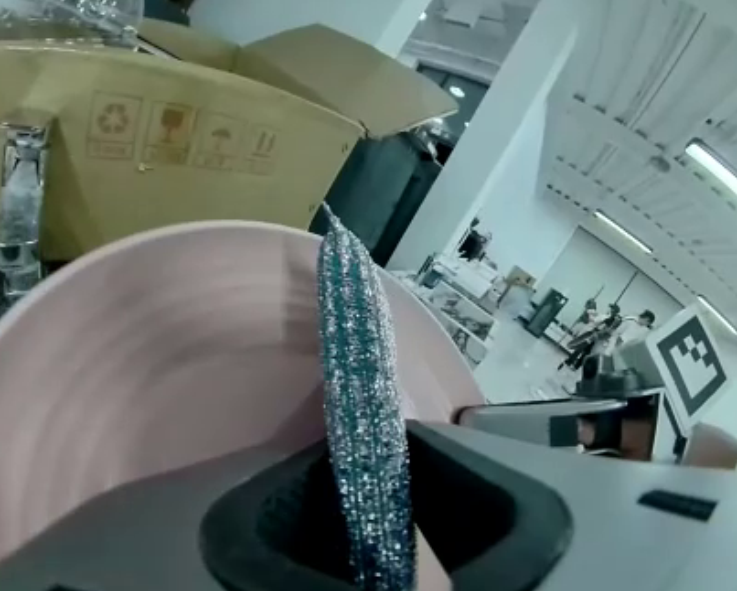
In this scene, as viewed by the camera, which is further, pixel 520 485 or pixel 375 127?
pixel 375 127

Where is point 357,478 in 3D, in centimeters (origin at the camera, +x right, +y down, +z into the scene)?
(-0.3, 5.4, 7.3)

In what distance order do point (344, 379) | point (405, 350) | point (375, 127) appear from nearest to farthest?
point (344, 379) → point (405, 350) → point (375, 127)

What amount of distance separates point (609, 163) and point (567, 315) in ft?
8.850

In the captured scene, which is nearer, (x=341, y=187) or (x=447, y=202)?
(x=341, y=187)

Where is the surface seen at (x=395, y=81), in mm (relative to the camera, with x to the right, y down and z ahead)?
(60, -475, 511)

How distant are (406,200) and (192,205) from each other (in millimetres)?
1357

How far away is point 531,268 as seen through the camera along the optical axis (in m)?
4.569

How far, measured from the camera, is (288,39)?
1.870 feet

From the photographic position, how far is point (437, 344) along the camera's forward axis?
179mm

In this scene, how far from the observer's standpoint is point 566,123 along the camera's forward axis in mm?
2458

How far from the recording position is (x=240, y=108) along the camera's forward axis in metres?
0.266

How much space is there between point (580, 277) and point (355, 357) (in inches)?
215.19

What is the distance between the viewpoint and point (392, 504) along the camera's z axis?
7.2 centimetres

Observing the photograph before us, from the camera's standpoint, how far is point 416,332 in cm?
17.4

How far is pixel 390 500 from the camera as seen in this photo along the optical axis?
0.238 feet

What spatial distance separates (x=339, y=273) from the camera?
0.309ft

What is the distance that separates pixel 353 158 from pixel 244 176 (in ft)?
2.267

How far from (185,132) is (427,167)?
1358mm

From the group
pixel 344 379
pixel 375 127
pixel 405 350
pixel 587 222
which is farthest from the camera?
pixel 587 222

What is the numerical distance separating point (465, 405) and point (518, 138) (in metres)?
1.510

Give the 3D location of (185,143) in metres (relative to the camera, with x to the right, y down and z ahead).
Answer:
(-0.209, -0.171, 0.254)

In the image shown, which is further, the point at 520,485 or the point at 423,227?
the point at 423,227
